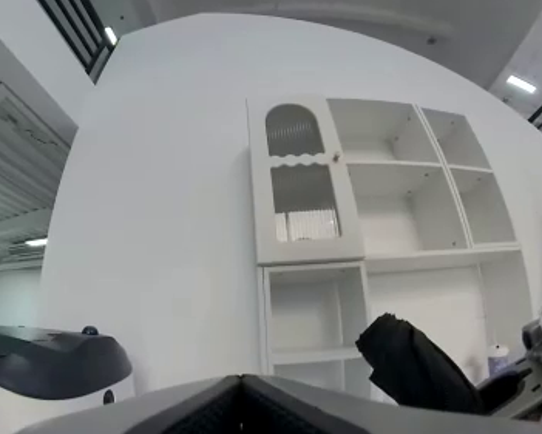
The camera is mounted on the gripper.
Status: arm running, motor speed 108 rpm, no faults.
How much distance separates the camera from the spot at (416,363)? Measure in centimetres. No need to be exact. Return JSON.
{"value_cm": 17}
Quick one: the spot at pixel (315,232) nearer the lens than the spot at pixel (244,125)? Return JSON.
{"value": true}
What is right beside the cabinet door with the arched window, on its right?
Open white shelves are right beside the door.
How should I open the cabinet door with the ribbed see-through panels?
Pull gently by its small knob.
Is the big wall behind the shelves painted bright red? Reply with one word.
No
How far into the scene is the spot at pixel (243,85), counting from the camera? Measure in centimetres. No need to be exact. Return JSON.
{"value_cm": 130}
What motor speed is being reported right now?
108 rpm
